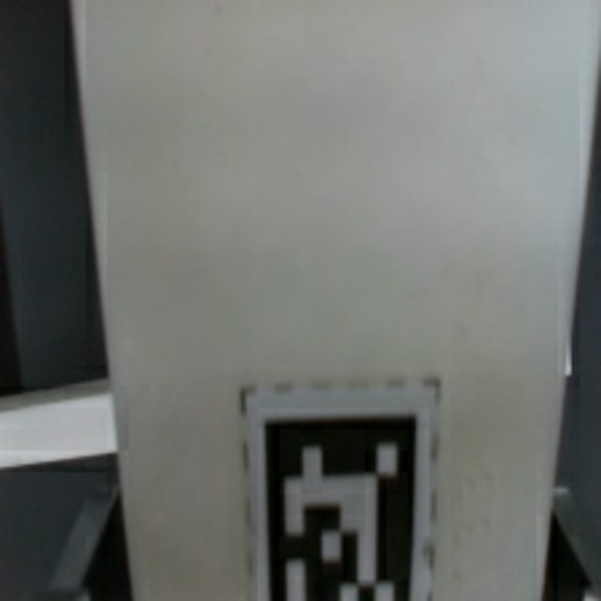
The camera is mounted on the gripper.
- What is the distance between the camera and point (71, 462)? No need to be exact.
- Its depth is about 0.28 meters.
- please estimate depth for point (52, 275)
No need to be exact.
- It's about 0.28 meters away.
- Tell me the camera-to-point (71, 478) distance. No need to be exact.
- Point (71, 478) sits about 0.29 meters away.
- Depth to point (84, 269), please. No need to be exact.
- It's about 0.28 meters away.
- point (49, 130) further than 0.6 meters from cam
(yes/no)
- No.
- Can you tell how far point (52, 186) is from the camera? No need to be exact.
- Approximately 0.28 meters.
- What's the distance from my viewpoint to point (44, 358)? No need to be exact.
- Estimated at 0.29 meters.
